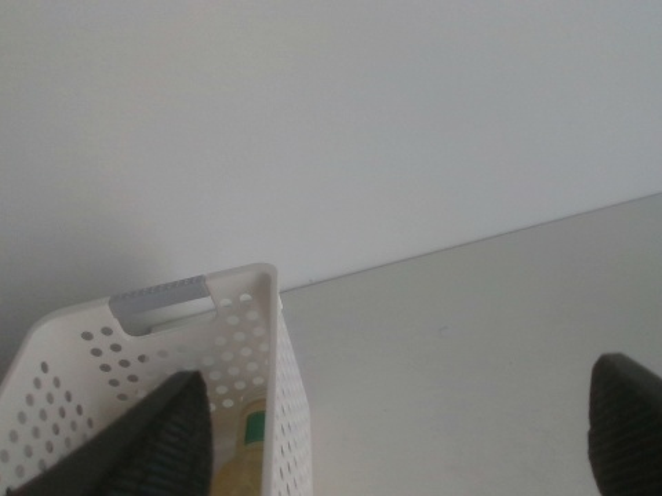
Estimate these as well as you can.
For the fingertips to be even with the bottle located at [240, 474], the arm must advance 245 mm.
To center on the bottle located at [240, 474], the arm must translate left.
